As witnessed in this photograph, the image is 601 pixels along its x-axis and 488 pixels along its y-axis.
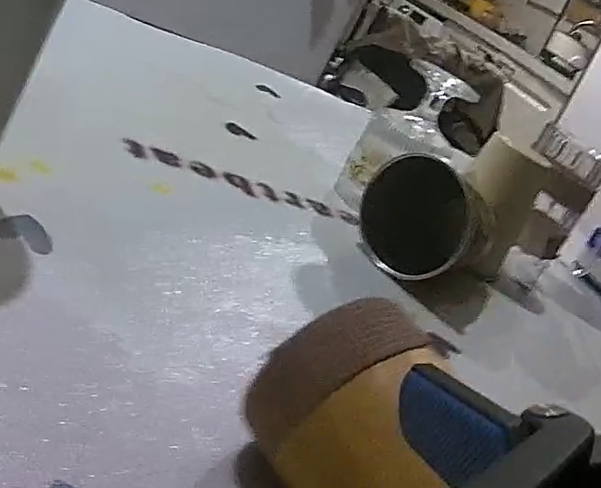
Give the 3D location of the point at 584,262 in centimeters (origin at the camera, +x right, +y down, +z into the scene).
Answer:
(32.1, 2.3, 72.4)

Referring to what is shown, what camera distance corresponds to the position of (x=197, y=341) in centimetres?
29.6

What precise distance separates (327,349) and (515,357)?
0.906 ft

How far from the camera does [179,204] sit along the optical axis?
0.396m

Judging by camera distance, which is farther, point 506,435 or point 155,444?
point 155,444

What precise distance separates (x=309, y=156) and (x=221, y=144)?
106 mm

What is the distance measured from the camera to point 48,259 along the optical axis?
0.287 metres

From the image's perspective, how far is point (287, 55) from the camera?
1.445 m

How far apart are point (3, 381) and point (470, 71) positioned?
1.505 m

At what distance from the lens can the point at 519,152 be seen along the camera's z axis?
1.733ft

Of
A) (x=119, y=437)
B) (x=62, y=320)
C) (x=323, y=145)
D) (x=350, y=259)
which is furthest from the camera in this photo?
(x=323, y=145)

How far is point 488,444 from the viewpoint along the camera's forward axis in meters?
0.114

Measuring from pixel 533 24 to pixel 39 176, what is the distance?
3115 millimetres

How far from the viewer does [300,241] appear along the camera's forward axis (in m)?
0.441

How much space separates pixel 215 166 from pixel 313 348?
0.266 metres

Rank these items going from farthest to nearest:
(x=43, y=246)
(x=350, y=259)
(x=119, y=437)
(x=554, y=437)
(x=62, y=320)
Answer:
1. (x=350, y=259)
2. (x=43, y=246)
3. (x=62, y=320)
4. (x=119, y=437)
5. (x=554, y=437)

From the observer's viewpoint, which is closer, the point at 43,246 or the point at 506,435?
the point at 506,435

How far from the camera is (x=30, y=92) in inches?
16.78

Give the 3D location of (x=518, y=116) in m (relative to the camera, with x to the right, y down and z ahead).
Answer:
(0.815, -0.453, 2.417)

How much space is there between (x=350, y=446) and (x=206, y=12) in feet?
4.147

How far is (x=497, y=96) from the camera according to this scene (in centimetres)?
160.5

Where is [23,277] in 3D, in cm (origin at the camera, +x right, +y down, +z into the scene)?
(-11.4, 1.5, 26.9)

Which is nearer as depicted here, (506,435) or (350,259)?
(506,435)
